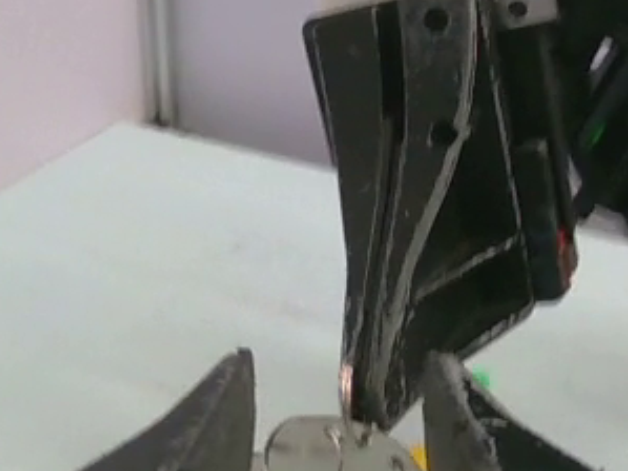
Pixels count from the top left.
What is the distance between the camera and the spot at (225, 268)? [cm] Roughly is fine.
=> 67 cm
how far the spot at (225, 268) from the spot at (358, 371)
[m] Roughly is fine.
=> 0.47 m
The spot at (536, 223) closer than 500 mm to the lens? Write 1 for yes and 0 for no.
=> 1
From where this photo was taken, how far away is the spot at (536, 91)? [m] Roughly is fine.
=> 0.25 m
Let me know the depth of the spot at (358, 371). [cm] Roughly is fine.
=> 20 cm
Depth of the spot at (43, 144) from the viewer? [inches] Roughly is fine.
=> 31 in
